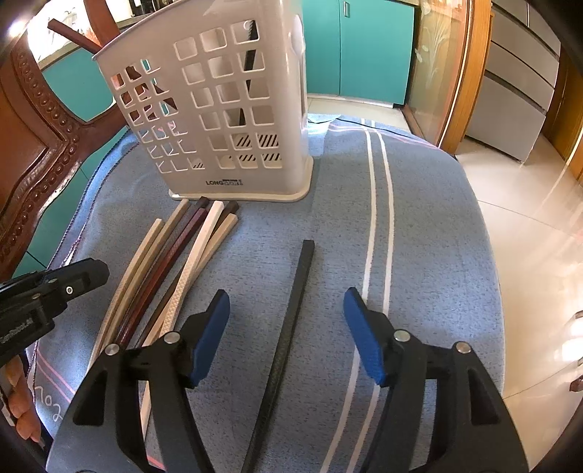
Please tell me the depth of pixel (215, 397) as seen from the camera.
The distance between the lens and pixel (215, 397) is 0.095 m.

Please estimate how far pixel (255, 90) lies from pixel (215, 397).
Pixel (255, 90) and pixel (215, 397) sit about 0.170 m from each other.

How far from the camera would you say pixel (408, 115) is?
From the viewpoint of this photo, pixel (408, 115) is 1.061 m away.

Could you estimate how far pixel (390, 101) is from the camera?
The image puts pixel (390, 101) at a depth of 1.131 m.

How long would a straight line from pixel (284, 290) to pixel (408, 115) be?
The distance of pixel (284, 290) from pixel (408, 115) is about 1.400 m.

What's the range from the camera to pixel (377, 104)?
The range from the camera to pixel (377, 104) is 1.192 m.

